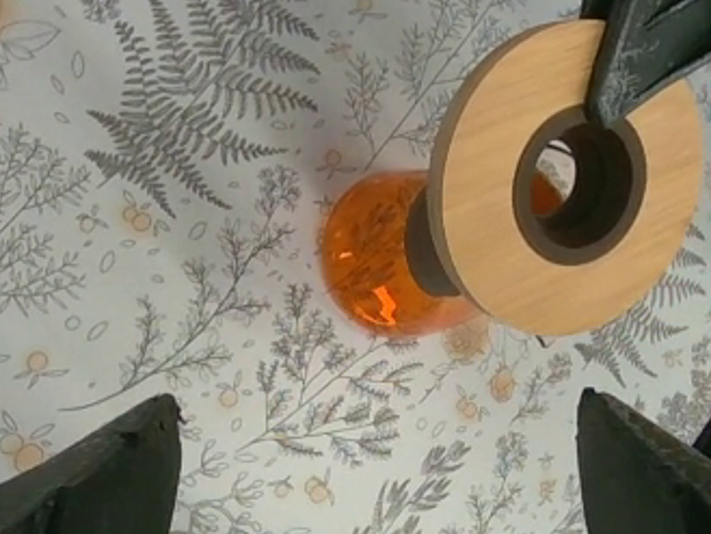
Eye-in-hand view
### What's the distance to the surface at (x=584, y=277) from the camera position? Measure in centimeters. Return JSON.
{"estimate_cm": 33.0}

### I want to know how far the surface at (x=74, y=139) is from the camera. Measure in centimeters. Return JSON.
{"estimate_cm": 39.1}

### The surface at (x=549, y=5) farther than the surface at (x=100, y=329) by? Measure in centimeters. Return JSON.
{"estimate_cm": 13.2}

### Is it the case that the surface at (x=176, y=107) lies farther from the camera than the surface at (x=545, y=448)? Return JSON.
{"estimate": false}

### How far away does the surface at (x=282, y=204) sit from the point where this was shot? Measure in centimeters. Return JSON.
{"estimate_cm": 43.4}

### Determine the distance from the surface at (x=282, y=204) to the surface at (x=584, y=277). Measure in centimeters. Return JSON.
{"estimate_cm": 16.8}

